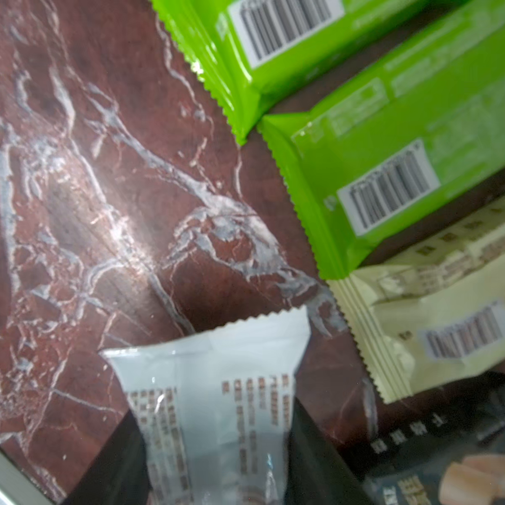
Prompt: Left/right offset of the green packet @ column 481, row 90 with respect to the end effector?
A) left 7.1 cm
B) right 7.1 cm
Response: B

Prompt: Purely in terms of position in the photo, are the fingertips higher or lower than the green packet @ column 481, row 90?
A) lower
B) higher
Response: A

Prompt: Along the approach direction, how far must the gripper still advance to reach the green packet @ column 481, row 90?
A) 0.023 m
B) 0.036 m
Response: A

